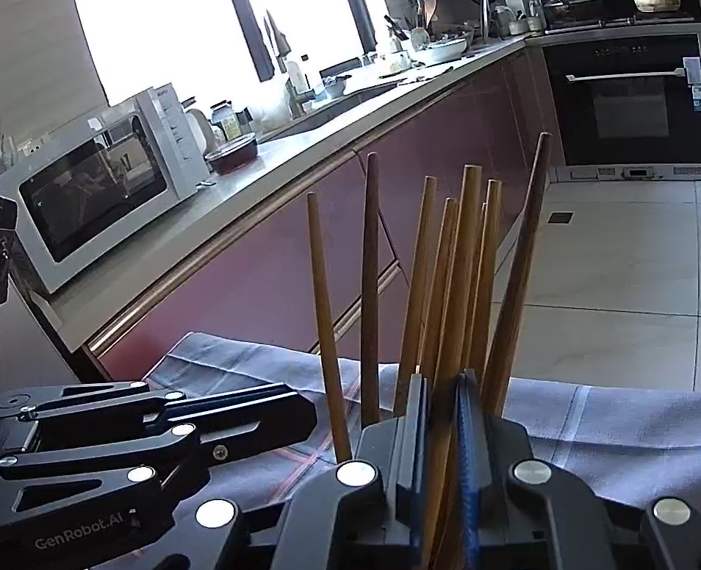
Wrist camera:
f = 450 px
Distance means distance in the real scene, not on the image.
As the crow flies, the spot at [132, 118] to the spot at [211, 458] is 84.0 cm.
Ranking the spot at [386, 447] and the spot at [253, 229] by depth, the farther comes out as the spot at [253, 229].
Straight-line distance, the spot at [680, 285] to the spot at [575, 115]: 109.2 cm.
